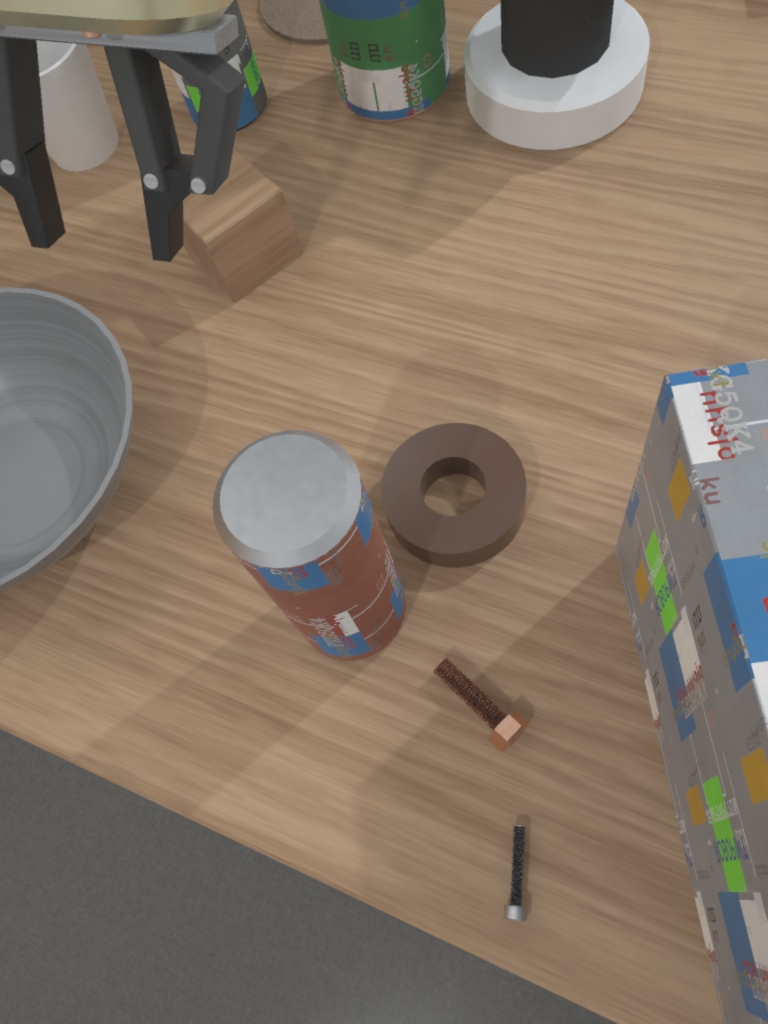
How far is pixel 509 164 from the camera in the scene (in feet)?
1.672

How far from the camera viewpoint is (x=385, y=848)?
359mm

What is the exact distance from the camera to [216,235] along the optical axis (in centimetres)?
45.1

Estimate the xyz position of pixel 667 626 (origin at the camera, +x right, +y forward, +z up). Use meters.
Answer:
(0.106, 0.311, -0.043)

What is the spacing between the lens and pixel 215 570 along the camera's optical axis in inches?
16.76

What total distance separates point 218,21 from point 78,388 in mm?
274

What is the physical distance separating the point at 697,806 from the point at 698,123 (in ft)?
1.316

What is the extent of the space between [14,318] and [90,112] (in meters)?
0.165

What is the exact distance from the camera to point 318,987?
3.643ft

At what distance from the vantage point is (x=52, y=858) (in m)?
1.231

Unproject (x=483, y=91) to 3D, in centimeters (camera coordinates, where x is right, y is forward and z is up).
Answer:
(5.9, 49.4, 25.0)

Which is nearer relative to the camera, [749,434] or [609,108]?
[749,434]

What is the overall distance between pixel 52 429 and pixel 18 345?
50 mm

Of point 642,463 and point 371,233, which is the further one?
point 371,233

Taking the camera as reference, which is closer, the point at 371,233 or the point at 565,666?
the point at 565,666

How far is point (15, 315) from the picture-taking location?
0.458 metres

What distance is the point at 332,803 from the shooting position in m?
0.370
